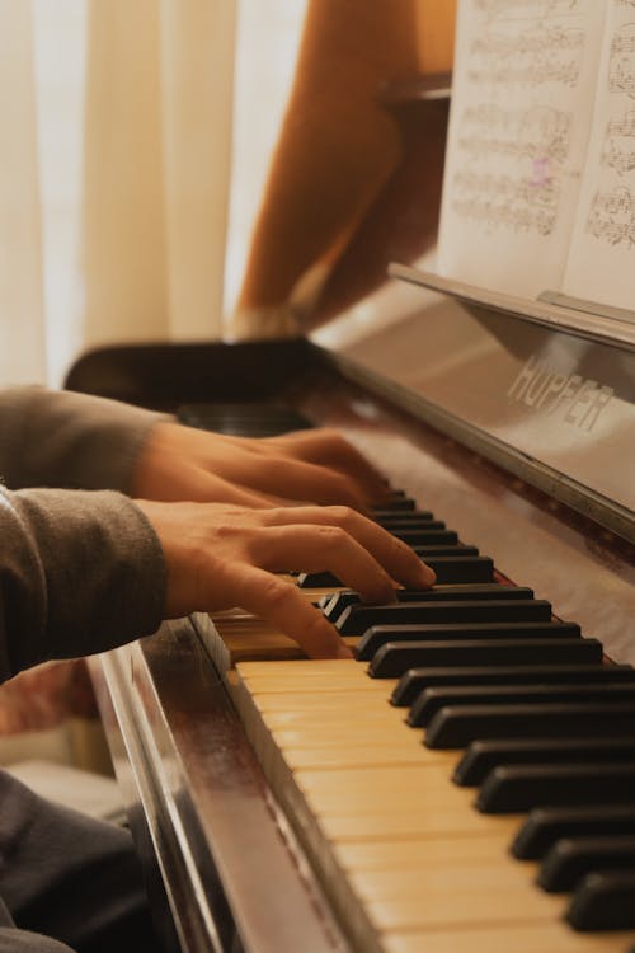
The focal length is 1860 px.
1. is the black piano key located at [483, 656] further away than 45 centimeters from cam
yes
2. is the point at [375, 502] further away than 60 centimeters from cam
yes
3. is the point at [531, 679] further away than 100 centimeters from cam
no
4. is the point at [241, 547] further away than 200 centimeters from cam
no
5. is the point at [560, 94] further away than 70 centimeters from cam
yes
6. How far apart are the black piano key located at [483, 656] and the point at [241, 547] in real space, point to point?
4.8 inches
